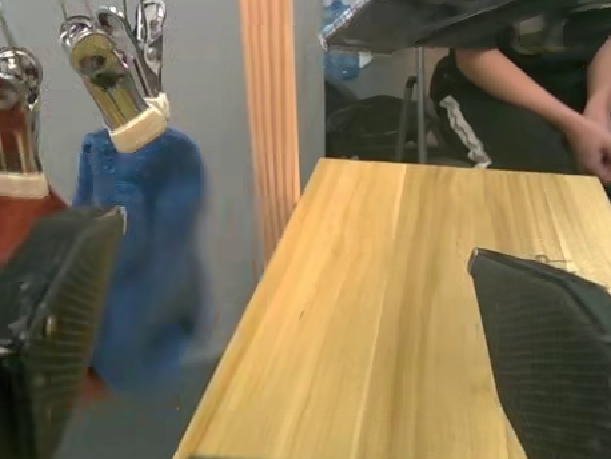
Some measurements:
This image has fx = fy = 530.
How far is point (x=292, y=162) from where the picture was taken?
47.5 cm
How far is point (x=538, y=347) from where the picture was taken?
8.7 cm
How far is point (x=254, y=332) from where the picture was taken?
36.0 cm
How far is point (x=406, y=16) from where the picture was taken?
14.7 cm
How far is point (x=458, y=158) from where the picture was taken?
103.8 cm
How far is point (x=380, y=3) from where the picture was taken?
14.4 cm
